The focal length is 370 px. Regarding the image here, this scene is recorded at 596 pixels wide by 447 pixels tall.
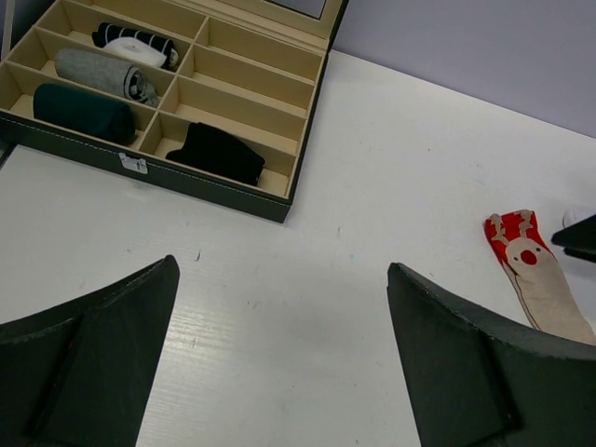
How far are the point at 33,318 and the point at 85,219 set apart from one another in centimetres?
33.3

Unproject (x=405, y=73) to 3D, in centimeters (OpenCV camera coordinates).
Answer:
(17.9, -25.1, 59.6)

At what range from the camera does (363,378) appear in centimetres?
37.7

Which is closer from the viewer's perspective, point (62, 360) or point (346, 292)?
point (62, 360)

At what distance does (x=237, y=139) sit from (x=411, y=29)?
329 millimetres

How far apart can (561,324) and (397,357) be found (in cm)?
23.9

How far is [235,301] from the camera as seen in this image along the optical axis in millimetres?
379

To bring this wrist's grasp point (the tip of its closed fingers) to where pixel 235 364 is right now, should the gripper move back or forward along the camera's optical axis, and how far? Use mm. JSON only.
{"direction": "forward", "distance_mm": 204}

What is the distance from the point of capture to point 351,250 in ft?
1.424

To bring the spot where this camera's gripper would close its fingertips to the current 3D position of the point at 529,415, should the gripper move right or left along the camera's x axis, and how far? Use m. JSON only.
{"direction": "right", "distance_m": 0.044}

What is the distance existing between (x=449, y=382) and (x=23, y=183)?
0.441m

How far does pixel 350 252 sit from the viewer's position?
1.421ft

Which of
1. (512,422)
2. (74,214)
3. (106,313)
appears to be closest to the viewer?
(512,422)

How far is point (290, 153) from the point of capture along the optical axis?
42.0cm

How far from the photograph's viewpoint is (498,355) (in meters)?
0.067

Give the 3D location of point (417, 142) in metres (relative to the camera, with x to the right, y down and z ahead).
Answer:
(0.178, -0.123, 0.535)

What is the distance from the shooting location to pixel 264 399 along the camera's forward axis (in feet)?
1.138

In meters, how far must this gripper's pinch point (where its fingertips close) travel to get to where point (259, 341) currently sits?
0.242

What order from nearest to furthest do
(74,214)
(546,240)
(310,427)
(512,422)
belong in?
(512,422), (310,427), (74,214), (546,240)

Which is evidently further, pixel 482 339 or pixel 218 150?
pixel 218 150

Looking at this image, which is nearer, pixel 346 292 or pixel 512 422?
pixel 512 422

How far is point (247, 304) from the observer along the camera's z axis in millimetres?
380

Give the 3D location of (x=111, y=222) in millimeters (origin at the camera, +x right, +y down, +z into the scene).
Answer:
(-196, -4, 382)

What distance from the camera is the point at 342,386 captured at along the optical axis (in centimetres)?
36.8

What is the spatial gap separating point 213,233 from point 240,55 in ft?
0.901

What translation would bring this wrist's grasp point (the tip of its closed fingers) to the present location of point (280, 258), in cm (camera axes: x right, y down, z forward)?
(-1.2, 1.9, 26.0)

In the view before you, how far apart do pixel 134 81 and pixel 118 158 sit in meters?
0.096
